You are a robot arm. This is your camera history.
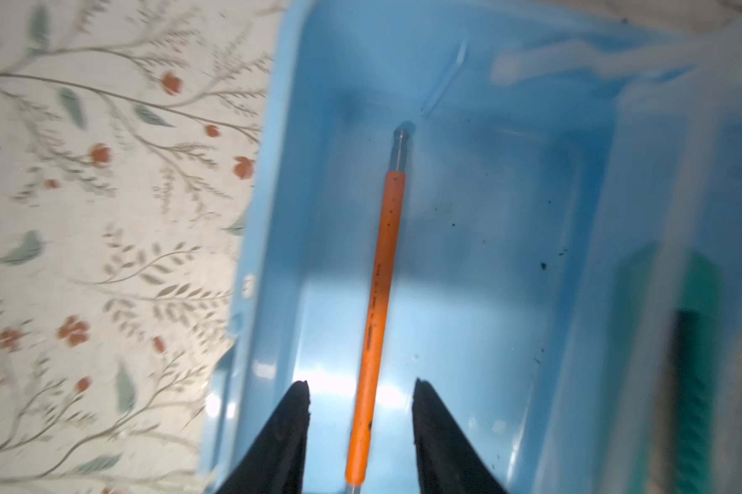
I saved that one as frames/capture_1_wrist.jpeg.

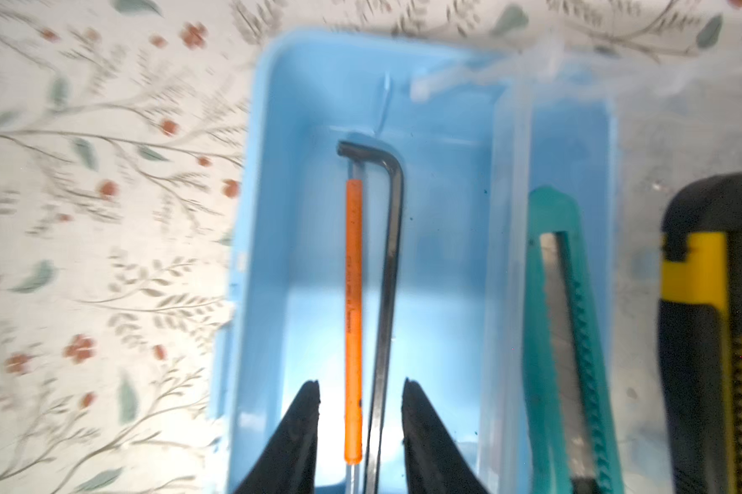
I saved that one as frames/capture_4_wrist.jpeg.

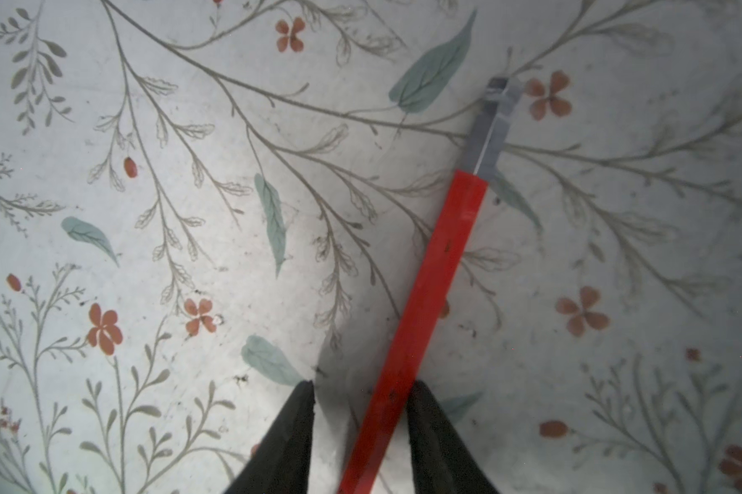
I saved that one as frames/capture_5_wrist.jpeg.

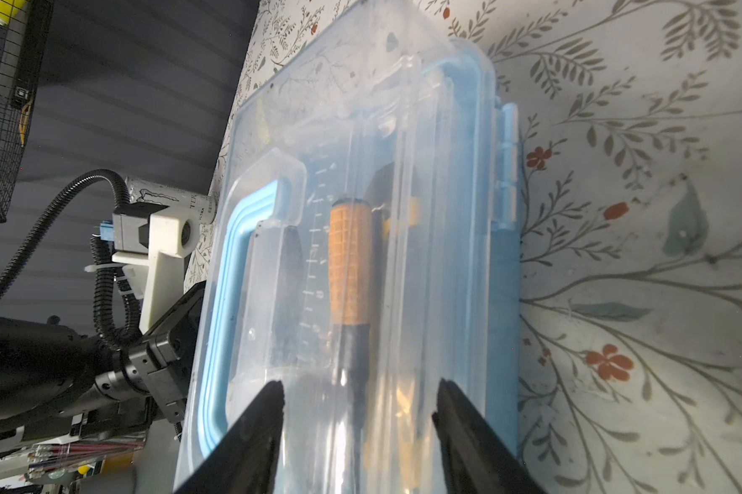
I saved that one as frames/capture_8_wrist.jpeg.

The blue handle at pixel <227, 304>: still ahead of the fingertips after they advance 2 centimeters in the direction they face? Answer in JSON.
{"estimate": true}
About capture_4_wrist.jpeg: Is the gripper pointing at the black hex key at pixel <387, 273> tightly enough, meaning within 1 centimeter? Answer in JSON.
{"estimate": false}
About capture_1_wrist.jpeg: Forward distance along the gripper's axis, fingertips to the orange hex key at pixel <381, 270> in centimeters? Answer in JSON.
{"estimate_cm": 6.5}
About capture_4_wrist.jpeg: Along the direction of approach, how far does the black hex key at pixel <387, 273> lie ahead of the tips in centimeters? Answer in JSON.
{"estimate_cm": 8.8}
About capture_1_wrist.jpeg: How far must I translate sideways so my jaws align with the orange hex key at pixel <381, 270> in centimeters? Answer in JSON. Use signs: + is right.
{"right_cm": 1.2}
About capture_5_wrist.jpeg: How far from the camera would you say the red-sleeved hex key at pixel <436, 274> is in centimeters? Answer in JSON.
{"estimate_cm": 8.9}
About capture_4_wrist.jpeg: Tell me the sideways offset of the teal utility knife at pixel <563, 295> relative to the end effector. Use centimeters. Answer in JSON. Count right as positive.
{"right_cm": 7.4}
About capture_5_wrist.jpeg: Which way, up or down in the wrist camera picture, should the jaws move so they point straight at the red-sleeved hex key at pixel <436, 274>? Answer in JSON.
{"estimate": "up"}
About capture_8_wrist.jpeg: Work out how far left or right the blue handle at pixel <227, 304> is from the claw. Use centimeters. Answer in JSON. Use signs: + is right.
{"right_cm": -6.8}
